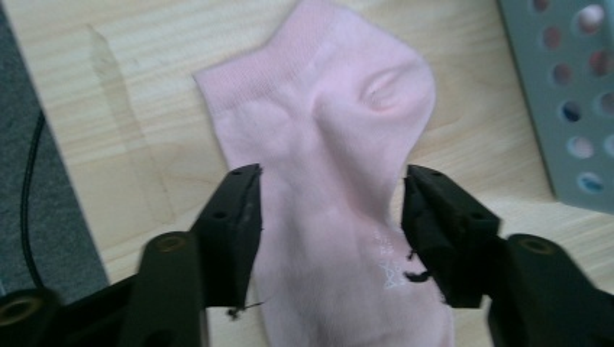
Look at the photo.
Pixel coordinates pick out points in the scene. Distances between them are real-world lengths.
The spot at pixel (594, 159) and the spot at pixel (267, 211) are 13 centimetres apart.
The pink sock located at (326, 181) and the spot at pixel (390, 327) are 7 centimetres apart.
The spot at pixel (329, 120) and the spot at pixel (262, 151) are 3 centimetres apart.
